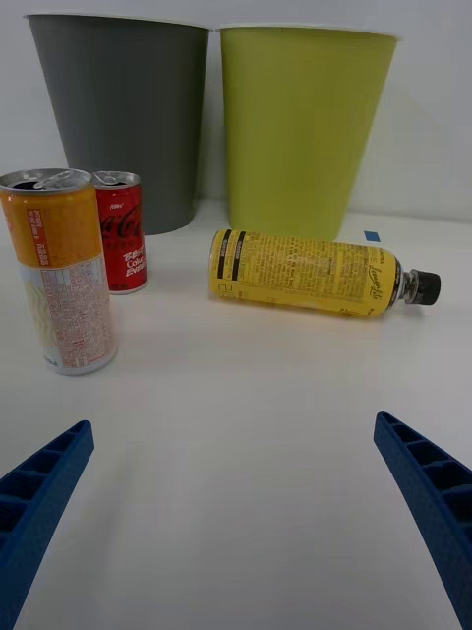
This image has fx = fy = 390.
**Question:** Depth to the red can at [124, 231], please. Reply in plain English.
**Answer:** The camera depth at the red can at [124, 231] is 34.4 centimetres.

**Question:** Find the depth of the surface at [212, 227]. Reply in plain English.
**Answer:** The surface at [212, 227] appears at a camera distance of 53.9 centimetres.

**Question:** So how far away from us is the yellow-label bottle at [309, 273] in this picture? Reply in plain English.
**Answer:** From the viewpoint of this photo, the yellow-label bottle at [309, 273] is 33.4 centimetres away.

